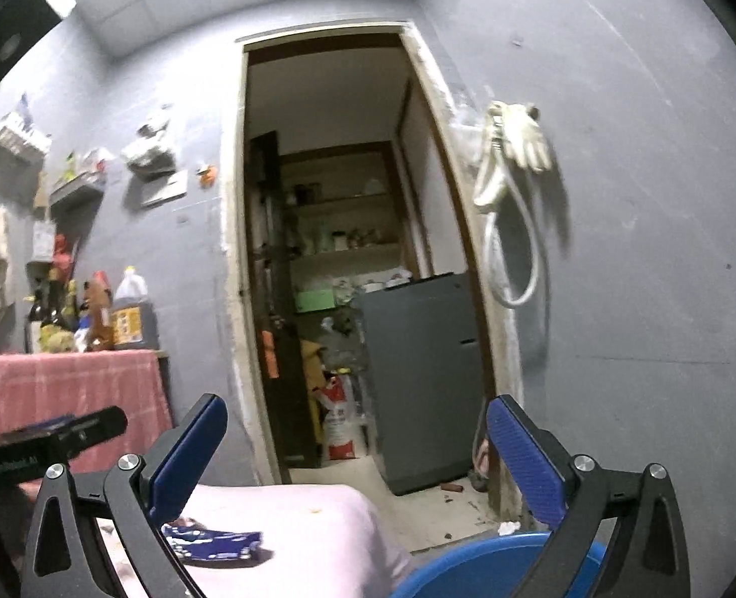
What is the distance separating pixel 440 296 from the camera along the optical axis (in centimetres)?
119.8

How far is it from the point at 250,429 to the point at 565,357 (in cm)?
86.1

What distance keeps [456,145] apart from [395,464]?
116.4cm

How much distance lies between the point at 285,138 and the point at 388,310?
1.560 metres

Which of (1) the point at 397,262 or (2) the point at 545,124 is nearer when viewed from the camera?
(2) the point at 545,124

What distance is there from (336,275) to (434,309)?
1.051 meters

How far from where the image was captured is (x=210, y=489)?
0.376 m

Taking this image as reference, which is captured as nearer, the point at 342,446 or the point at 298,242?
the point at 342,446

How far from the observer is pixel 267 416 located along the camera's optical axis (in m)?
0.792

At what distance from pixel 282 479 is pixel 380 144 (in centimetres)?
223.3

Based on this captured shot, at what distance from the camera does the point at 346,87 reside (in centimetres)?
150.8

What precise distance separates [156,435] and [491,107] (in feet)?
3.986

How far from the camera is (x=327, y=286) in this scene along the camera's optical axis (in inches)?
81.87

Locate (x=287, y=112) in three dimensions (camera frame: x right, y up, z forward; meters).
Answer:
(-0.492, 1.174, 1.638)

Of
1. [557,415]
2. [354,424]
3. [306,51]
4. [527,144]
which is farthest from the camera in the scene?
[354,424]

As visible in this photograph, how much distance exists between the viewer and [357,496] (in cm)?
35.9

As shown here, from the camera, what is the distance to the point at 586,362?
1.974 ft

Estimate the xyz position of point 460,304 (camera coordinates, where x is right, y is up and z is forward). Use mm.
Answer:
(375, -20, 1208)

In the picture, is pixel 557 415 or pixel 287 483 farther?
pixel 287 483

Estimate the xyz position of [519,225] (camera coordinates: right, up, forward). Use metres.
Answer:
(0.428, 0.207, 0.782)

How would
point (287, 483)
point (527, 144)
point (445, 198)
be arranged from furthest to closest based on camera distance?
point (445, 198), point (287, 483), point (527, 144)

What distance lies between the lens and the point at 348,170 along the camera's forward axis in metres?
2.206

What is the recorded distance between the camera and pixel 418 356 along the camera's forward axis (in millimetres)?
1152
